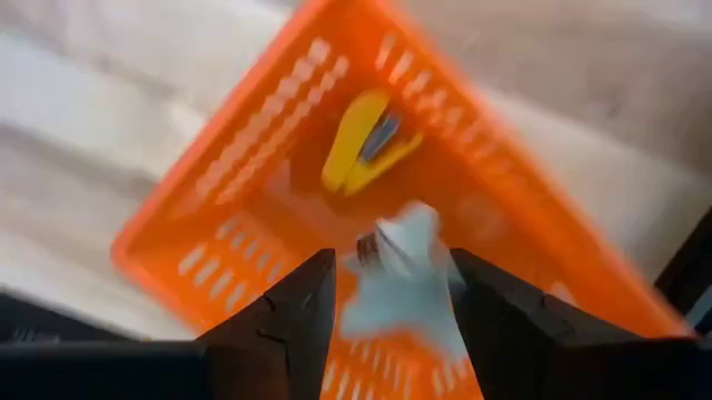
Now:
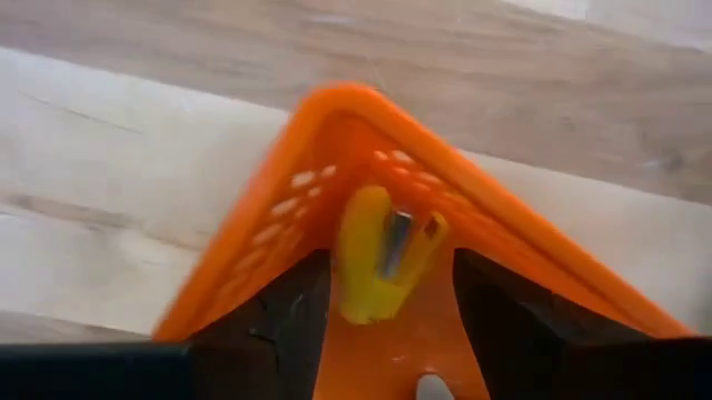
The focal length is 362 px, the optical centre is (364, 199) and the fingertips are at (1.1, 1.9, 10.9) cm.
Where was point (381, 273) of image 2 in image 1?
[362, 160]
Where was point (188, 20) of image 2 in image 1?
out of view
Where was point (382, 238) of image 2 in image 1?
[371, 134]
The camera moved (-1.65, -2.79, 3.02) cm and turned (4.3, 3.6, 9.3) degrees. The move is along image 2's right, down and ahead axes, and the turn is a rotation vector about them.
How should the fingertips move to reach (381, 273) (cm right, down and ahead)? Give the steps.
Same point in image 1: (362, 160)
Lens distortion: small
Corrected for the turn = (362, 160) rotated by (-4.3, -3.6, -9.3) degrees = (335, 190)
Shift in y = 190 - 273 = -83 px
Pixels from centre = 190 - 199 = -9 px
Depth = (focal length · move down - pixels from centre · move ahead) / shift = (362 · (-2.79) - (-9) · 3.02) / (-83) = (-1009.98 - (-27.18)) / (-83) = -982.8 / (-83) = 11.8 cm
Right of the camera = (x - centre x) · depth / focal length = (381 - 364) · 11.8 / 362 = 0.6 cm
Down from the camera = (y - centre y) · depth / focal length = (273 - 199) · 11.8 / 362 = 2.4 cm
Offset = (right, down, depth) - fingertips = (0.6, 2.4, 11.8) - (1.1, 1.9, 10.9) = (-0.5, 0.5, 0.9) cm
Between the fingers? maybe
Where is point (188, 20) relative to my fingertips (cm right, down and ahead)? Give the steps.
Same point in image 1: out of view, so can't triangulate
Depth ≈ 10.4 cm
Right of the camera = (x - centre x) · depth / focal length = (188 - 364) · 10.4 / 362 = -5.1 cm
Down from the camera = (y - centre y) · depth / focal length = (20 - 199) · 10.4 / 362 = -5.1 cm
Offset = (right, down, depth) - fingertips = (-5.1, -5.1, 10.4) - (1.1, 1.9, 10.9) = (-6.2, -7.0, -0.5) cm
Between the fingers? no
